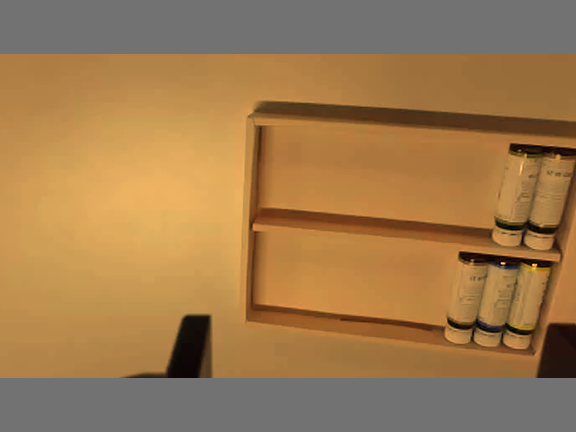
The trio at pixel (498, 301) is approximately 7.1 cm in width.
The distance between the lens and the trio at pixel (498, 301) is 50.2 cm.
